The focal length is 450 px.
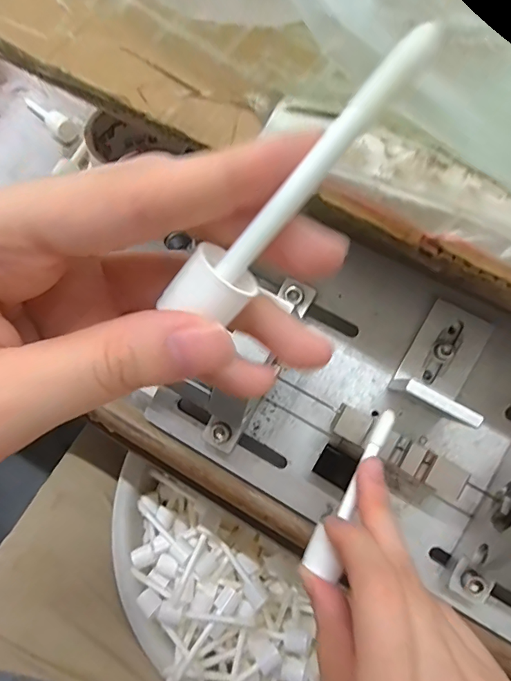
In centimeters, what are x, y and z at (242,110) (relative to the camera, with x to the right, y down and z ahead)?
(-0.6, -11.1, 21.4)

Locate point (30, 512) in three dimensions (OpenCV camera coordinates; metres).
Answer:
(-0.231, 0.176, 0.457)

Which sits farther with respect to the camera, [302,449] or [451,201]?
[302,449]

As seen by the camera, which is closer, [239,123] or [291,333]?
[291,333]

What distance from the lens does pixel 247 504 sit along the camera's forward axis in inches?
10.79

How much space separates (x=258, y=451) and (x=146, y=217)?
0.201 metres

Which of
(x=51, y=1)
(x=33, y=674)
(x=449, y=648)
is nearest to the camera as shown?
(x=449, y=648)

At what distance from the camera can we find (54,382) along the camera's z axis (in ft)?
0.319

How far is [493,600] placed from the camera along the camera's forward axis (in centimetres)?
24.4

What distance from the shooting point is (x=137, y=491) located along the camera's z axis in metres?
0.452

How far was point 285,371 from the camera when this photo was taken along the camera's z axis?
27.1 cm

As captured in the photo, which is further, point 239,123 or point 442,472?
point 442,472

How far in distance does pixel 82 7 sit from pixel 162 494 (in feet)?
1.343

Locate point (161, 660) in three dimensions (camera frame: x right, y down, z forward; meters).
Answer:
(-0.080, 0.272, 0.378)

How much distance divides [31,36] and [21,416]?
24.1 centimetres

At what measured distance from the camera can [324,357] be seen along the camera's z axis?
0.395 feet

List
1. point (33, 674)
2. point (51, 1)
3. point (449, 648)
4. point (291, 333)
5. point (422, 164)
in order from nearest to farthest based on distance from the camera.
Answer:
point (291, 333) < point (449, 648) < point (422, 164) < point (51, 1) < point (33, 674)

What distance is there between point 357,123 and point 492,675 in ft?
0.638

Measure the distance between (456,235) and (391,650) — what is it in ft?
0.486

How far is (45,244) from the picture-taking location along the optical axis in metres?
0.096

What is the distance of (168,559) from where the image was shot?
16.53 inches

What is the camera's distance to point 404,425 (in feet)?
0.854
